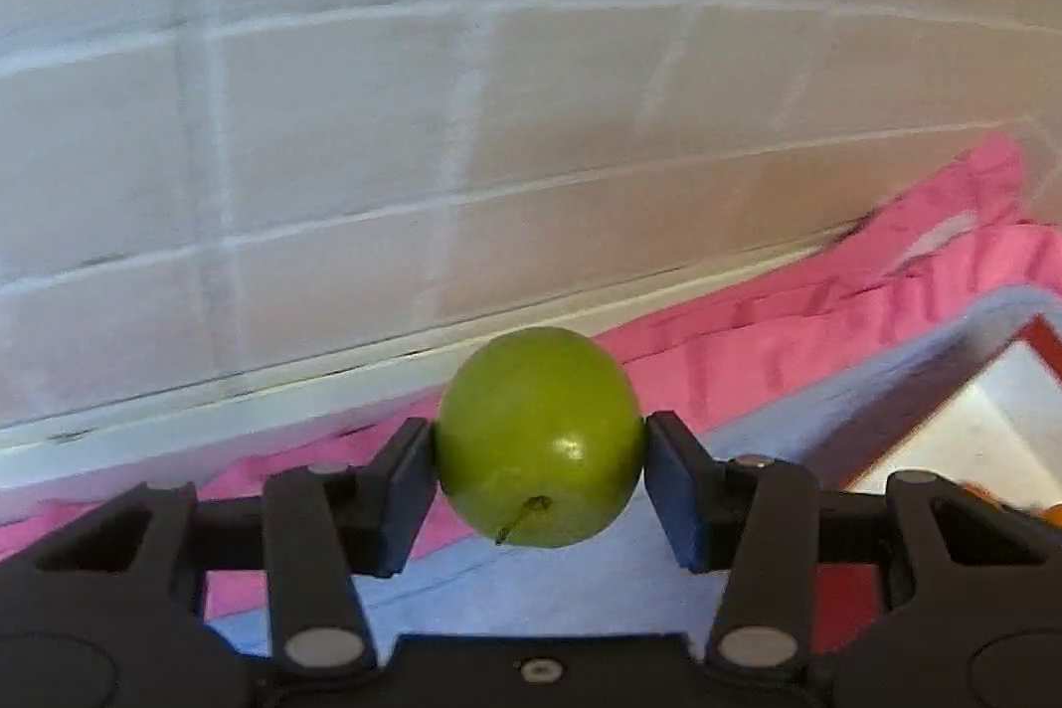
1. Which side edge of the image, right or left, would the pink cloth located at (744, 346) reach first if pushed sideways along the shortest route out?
right
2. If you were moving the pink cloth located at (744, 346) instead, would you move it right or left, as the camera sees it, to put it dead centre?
left
